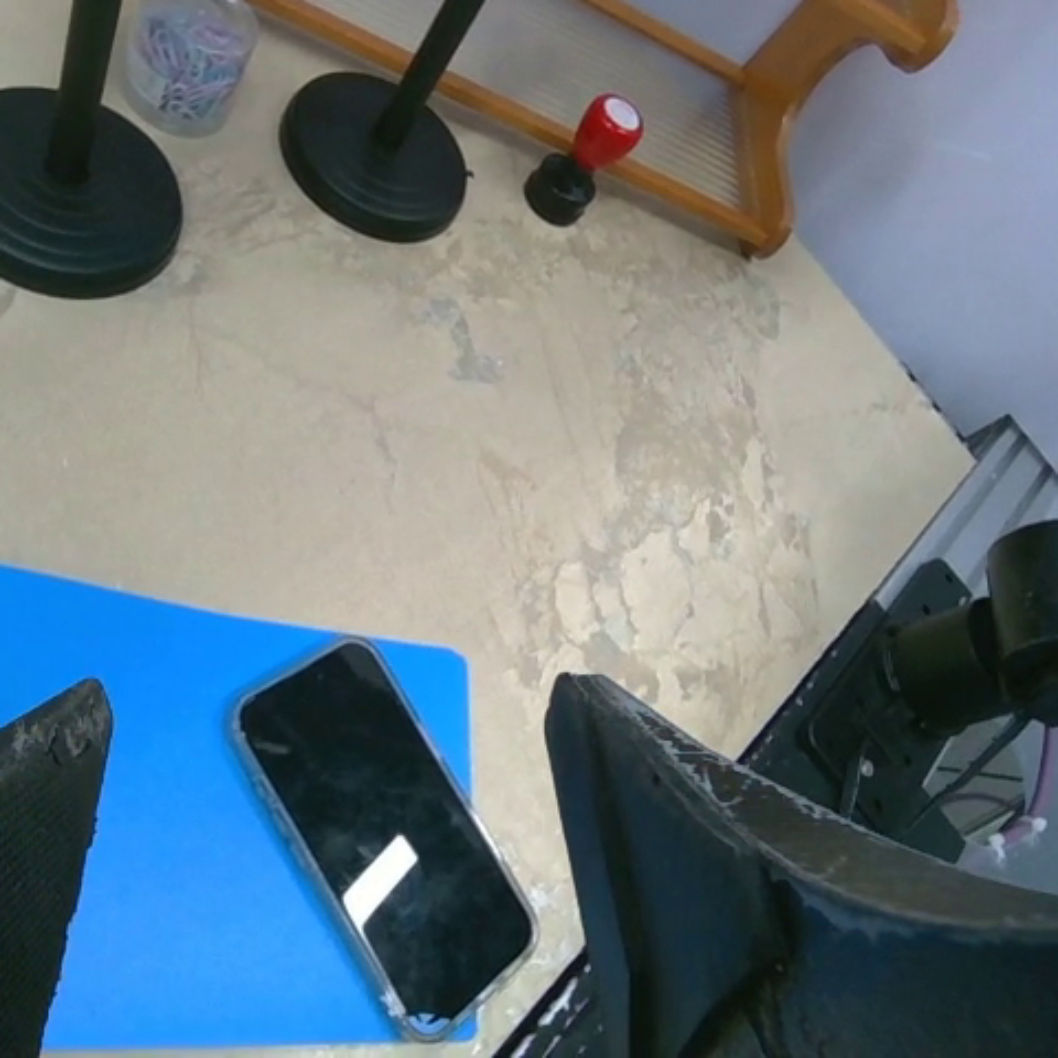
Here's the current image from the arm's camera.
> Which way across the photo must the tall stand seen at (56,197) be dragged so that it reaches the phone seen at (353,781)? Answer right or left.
right
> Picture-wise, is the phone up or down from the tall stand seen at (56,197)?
down
